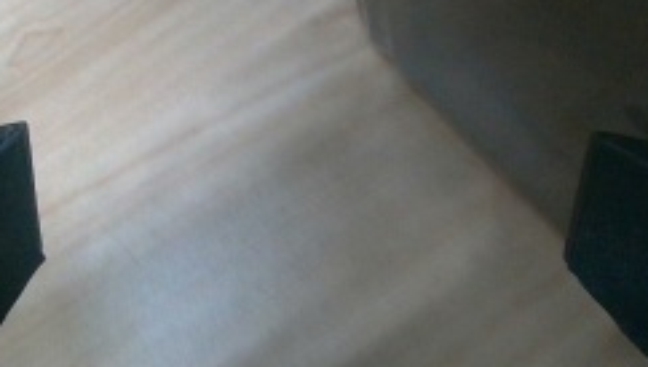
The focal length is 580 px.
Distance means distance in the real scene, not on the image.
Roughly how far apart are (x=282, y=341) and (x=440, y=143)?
66 mm

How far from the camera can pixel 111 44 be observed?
18.4 cm

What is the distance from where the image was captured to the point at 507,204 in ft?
0.50

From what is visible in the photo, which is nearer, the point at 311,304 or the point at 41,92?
the point at 311,304

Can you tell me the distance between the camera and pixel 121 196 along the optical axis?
0.530 feet

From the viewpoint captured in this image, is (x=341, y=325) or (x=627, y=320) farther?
(x=341, y=325)

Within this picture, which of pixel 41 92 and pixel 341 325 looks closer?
pixel 341 325

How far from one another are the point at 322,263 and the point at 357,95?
50mm

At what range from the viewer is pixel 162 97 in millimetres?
174

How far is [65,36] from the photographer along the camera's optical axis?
187 mm

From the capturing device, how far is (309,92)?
17.1 centimetres

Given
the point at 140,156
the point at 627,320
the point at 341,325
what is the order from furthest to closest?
the point at 140,156 → the point at 341,325 → the point at 627,320

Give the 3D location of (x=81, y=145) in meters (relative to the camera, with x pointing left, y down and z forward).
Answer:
(0.074, -0.011, 0.169)

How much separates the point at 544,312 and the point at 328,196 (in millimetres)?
57

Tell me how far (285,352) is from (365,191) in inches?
1.80

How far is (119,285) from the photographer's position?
151 mm

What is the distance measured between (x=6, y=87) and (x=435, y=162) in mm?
138

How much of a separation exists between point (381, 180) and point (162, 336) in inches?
2.73

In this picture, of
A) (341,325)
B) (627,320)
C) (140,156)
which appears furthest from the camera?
(140,156)

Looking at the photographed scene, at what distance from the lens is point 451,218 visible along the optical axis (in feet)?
0.50

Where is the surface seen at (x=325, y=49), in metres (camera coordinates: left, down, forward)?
(0.000, -0.041, 0.176)

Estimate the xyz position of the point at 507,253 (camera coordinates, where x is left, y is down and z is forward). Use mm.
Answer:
(-43, 16, 149)

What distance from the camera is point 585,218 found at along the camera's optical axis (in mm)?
96
